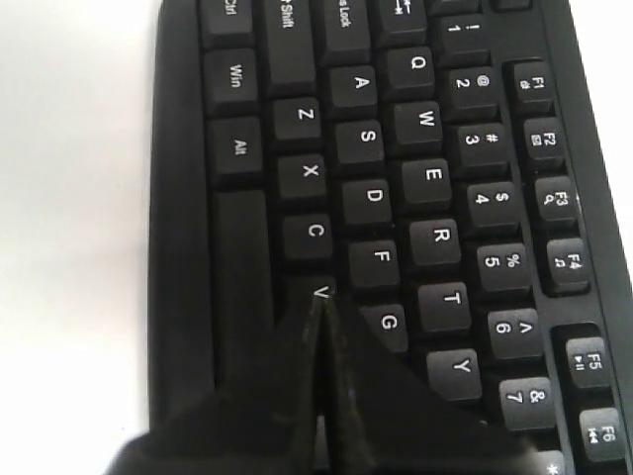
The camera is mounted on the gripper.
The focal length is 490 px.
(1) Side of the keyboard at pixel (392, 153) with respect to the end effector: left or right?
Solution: Right.
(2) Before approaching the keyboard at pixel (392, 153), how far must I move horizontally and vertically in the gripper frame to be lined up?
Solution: 0.023 m to the right, then 0.039 m up.
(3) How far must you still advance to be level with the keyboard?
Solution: About 0.049 m.
